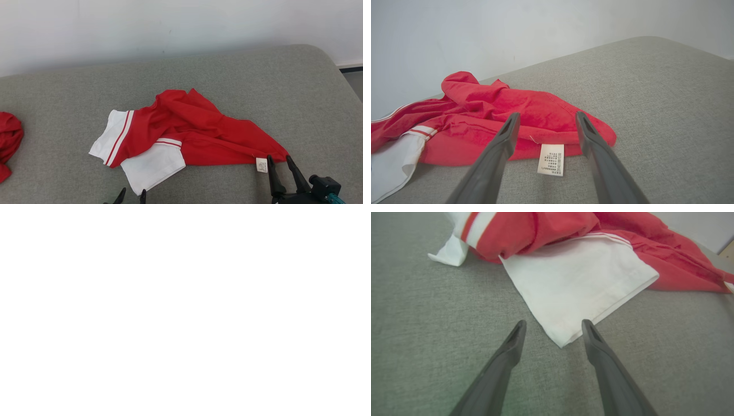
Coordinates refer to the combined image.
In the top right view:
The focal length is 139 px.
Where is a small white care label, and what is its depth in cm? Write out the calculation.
Pixel: (551, 159)
Opposite edges: (550, 174), (551, 144)
Apparent size = sqrt((551 - 550)^2 + (174 - 144)^2) = 30 px
Real size ≈ 3.2 cm
Distance from the camera = focal length * real size / apparent size = 139 * 3.2 / 30 = 14.8 cm
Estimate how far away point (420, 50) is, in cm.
54.6
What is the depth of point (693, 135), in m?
0.14
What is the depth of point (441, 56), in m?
0.56
